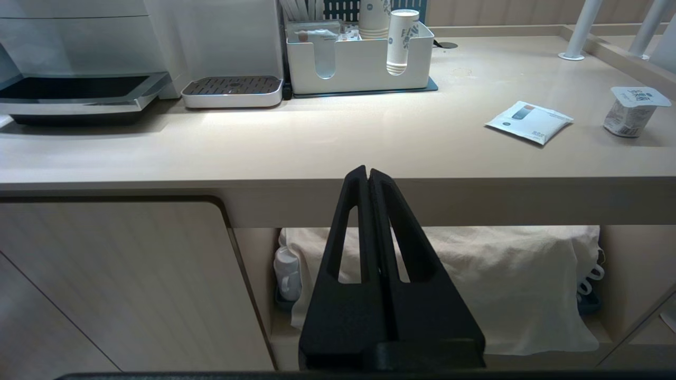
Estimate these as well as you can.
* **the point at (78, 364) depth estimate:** 0.885 m.
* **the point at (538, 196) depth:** 0.493 m.
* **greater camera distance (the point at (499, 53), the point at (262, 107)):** The point at (499, 53).
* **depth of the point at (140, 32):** 0.605 m.
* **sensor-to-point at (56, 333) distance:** 0.782 m.
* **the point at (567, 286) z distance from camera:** 0.762 m.
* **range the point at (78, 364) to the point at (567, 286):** 1.217 m.
